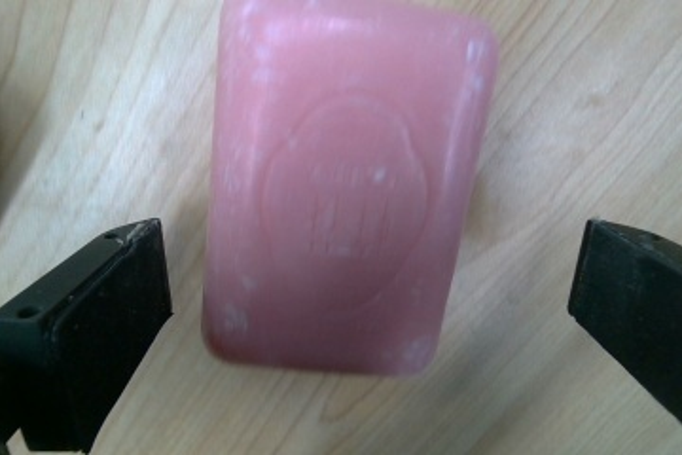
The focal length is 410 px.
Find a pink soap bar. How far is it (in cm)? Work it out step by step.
Position in the image: (347, 179)
Opposite edges: (211, 177), (470, 193)
Span in the image = √((470 − 211)² + (193 − 177)²) = 259 px
Real span ≈ 5.2 cm
Distance from the camera = focal length × real span ÷ span in the image = 410 × 5.2 ÷ 259 = 8.2 cm
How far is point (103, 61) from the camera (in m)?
0.10
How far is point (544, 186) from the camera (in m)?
0.11
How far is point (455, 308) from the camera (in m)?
0.12
